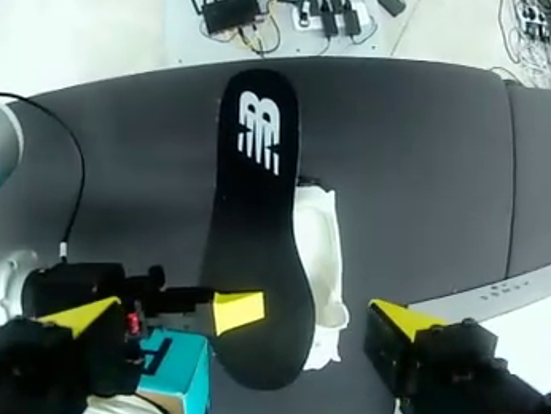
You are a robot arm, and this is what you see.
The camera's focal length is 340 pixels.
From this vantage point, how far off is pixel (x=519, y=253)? 51.1 centimetres from the camera.
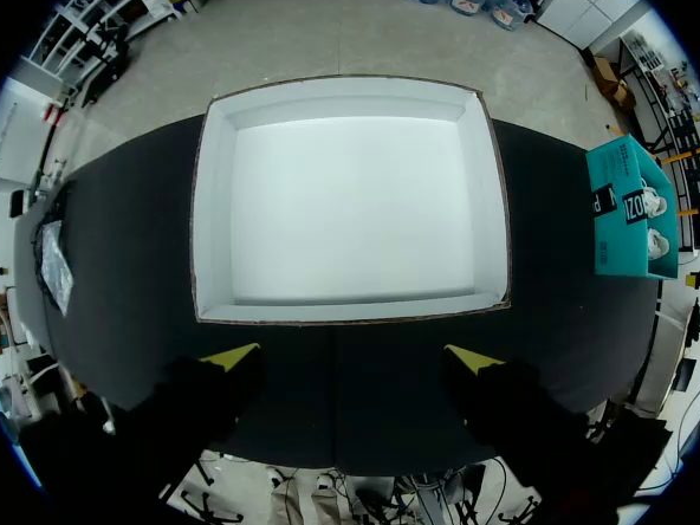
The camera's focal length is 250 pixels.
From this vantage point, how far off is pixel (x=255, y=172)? 34.5 centimetres from the camera.
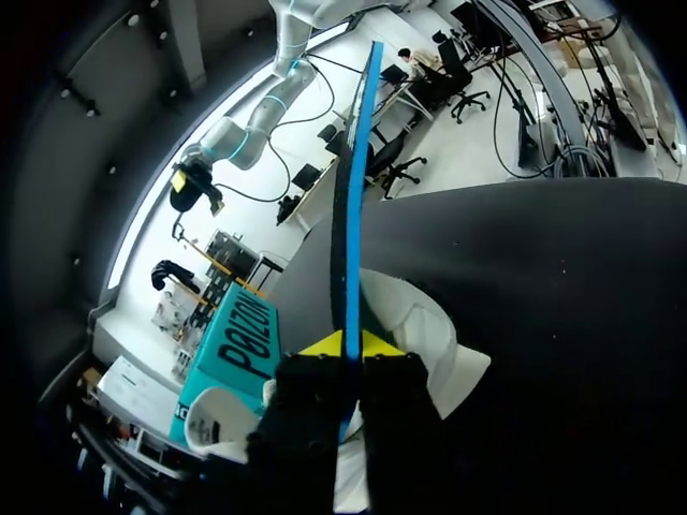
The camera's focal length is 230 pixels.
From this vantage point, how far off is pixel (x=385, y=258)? 34.8 centimetres from the camera.
